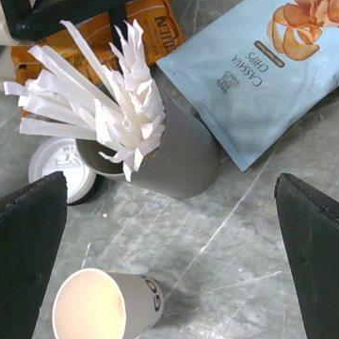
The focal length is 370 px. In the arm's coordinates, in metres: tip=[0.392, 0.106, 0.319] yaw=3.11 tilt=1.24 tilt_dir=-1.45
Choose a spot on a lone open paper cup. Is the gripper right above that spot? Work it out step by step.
Lone open paper cup: at (98, 315)
Going straight down, the gripper lands at: (293, 232)
Gap right in the image ≈ -0.208 m
Gap up in the image ≈ -0.091 m
Image right, in the arm's axes = (cos(yaw), sin(yaw)) = (cos(3.11), sin(3.11)) = (-1.000, 0.032)
Image up, in the arm's axes = (-sin(yaw), cos(yaw)) = (-0.032, -1.000)
Move = gap right × image right + gap up × image up = -0.208 × (-1.000, 0.032) + (-0.091) × (-0.032, -1.000) = (0.211, 0.084) m
Target = tip + move = (0.392, 0.106) + (0.211, 0.084) = (0.603, 0.190) m
Distance to move = √(0.211² + 0.084²) = 0.227 m
Lined up (within 0.02 m)? 0.227 ≥ 0.02, so no
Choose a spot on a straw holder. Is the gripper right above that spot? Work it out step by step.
Straw holder: at (178, 155)
Going straight down, the gripper lands at: (293, 232)
Gap right in the image ≈ -0.086 m
Gap up in the image ≈ 0.067 m
Image right, in the arm's axes = (cos(yaw), sin(yaw)) = (cos(3.11), sin(3.11)) = (-1.000, 0.032)
Image up, in the arm's axes = (-sin(yaw), cos(yaw)) = (-0.032, -1.000)
Move = gap right × image right + gap up × image up = -0.086 × (-1.000, 0.032) + 0.067 × (-0.032, -1.000) = (0.084, -0.070) m
Target = tip + move = (0.392, 0.106) + (0.084, -0.070) = (0.476, 0.036) m
Distance to move = √(0.084² + (-0.070)²) = 0.109 m
Lined up (within 0.02 m)? 0.109 ≥ 0.02, so no
